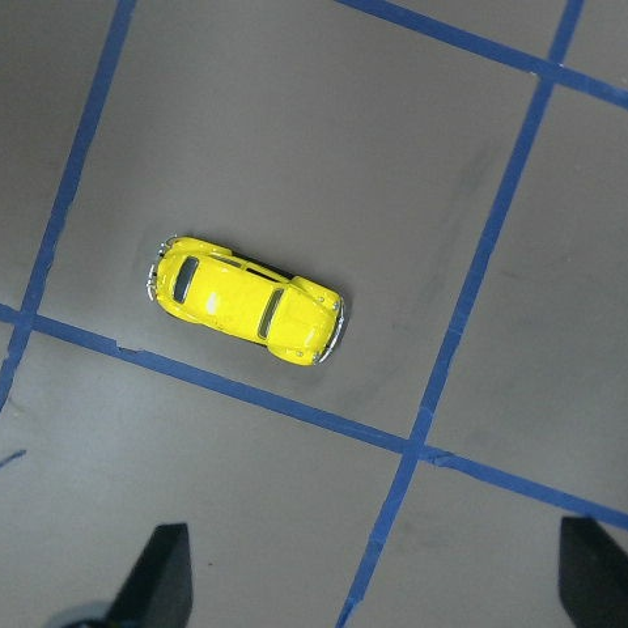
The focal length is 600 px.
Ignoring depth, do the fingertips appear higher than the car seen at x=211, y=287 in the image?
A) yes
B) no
B

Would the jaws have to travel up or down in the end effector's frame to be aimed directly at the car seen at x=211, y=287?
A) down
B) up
B

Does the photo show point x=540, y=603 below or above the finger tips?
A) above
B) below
B

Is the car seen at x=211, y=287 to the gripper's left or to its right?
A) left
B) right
A

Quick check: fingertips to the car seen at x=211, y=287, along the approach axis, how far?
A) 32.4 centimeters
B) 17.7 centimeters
B

